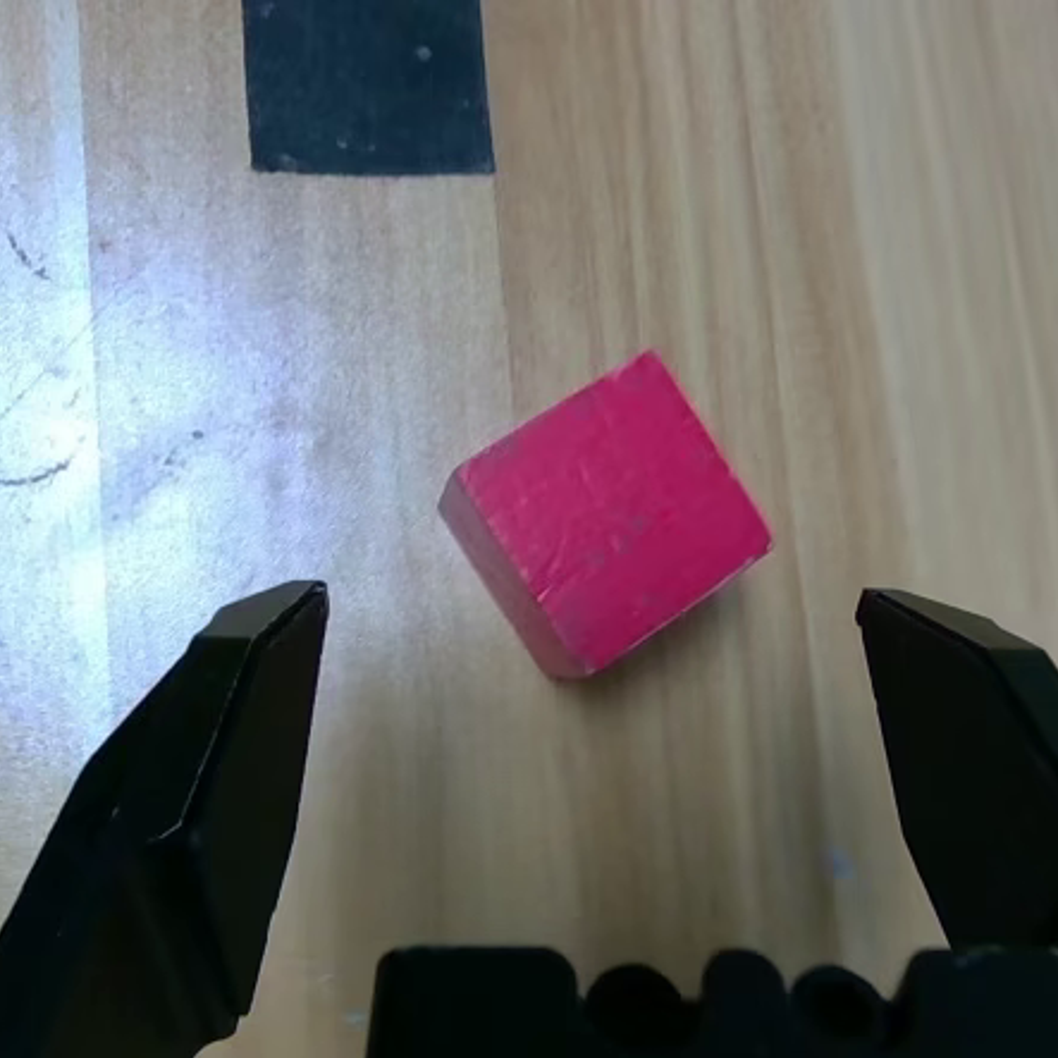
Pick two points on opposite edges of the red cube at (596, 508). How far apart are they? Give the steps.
Real size ≈ 4.0 cm
Endpoints: (537, 416), (671, 623)
Size in the image = √((671 - 537)² + (623 - 416)²) = 247 px
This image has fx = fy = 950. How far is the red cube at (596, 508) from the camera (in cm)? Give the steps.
Depth = focal length · real size / size in the image = 950 · 4.0 / 247 = 15.4 cm
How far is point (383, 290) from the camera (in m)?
0.187
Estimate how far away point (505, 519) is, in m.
0.150
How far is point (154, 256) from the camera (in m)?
0.181
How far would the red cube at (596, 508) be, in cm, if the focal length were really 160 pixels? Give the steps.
Depth = focal length · real size / size in the image = 160 · 4.0 / 247 = 2.6 cm
